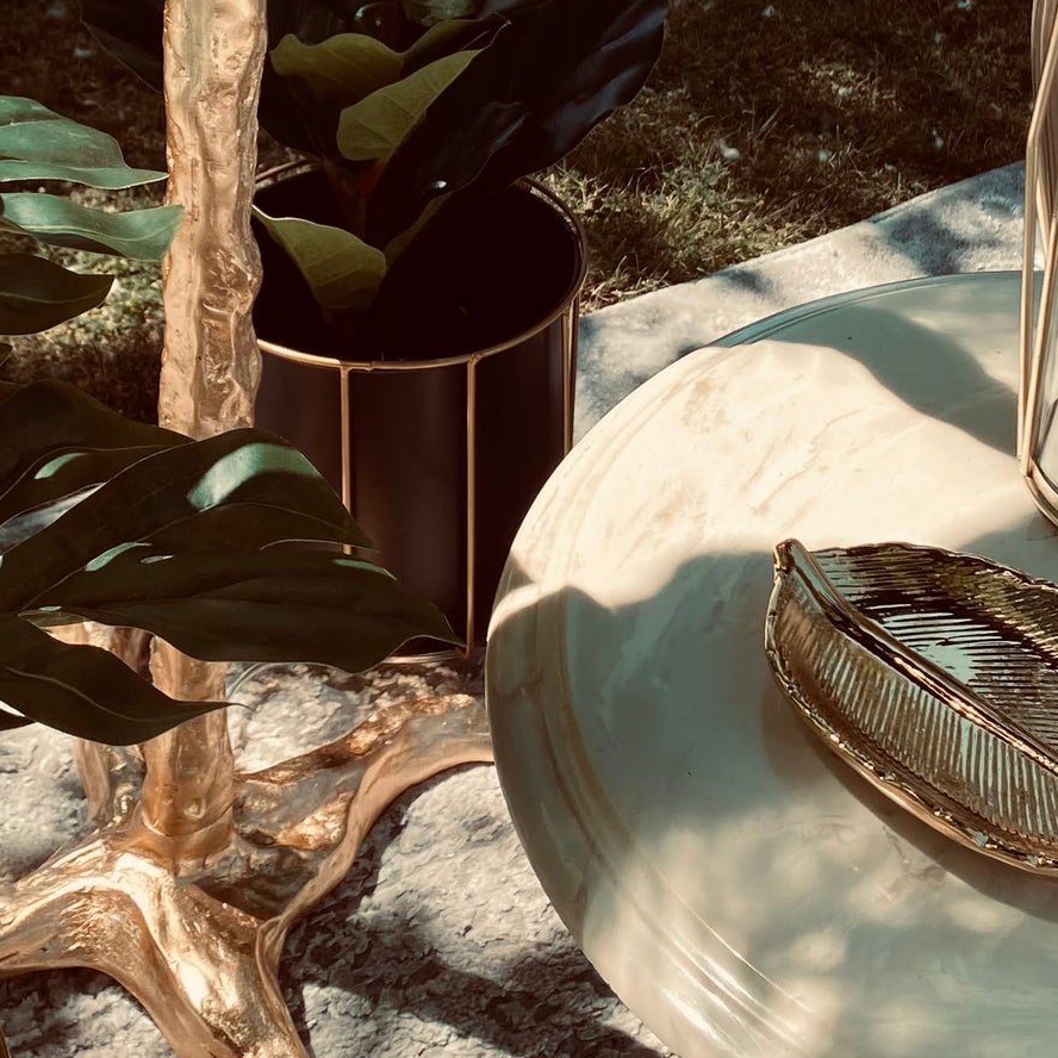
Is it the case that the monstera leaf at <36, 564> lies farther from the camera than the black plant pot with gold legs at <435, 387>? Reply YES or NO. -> NO
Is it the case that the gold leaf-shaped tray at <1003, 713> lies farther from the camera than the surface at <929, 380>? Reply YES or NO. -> NO
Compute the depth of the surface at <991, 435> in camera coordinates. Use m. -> 1.375
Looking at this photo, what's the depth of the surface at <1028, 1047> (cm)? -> 110.2
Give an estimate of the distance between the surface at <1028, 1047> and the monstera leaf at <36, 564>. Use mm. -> 396
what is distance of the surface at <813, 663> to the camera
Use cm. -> 120.8
